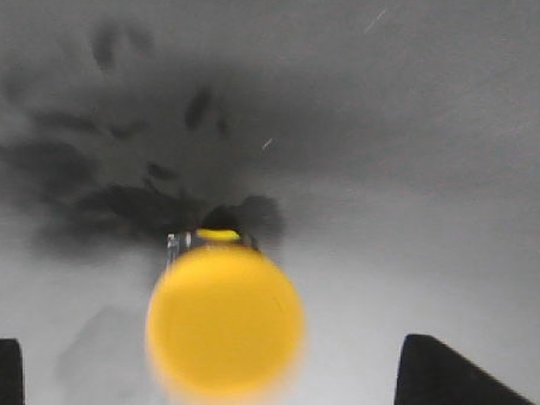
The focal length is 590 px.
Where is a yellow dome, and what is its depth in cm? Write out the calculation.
Pixel: (225, 315)
Opposite edges: (147, 327), (303, 327)
Size in the image = 303 − 147 = 156 px
Physical size ≈ 3.5 cm
Depth = focal length × physical size / size in the image = 590 × 3.5 / 156 = 13.2 cm
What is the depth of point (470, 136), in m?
0.205
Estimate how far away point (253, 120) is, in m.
0.200
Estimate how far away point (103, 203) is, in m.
0.200
